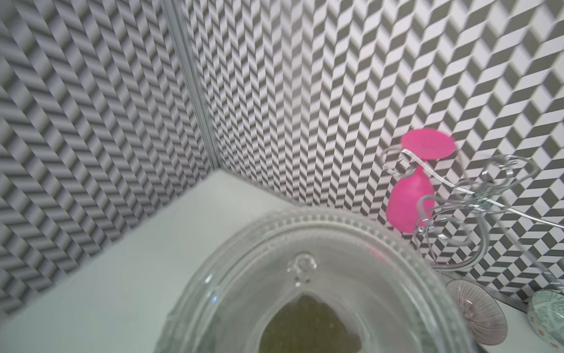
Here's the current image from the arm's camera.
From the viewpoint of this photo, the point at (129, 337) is 42 cm away.
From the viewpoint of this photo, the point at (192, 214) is 66 cm away.
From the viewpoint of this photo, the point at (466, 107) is 31 cm away.
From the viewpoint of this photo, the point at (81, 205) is 54 cm away.
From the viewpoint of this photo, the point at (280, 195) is 69 cm away.
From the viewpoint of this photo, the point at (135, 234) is 60 cm away.
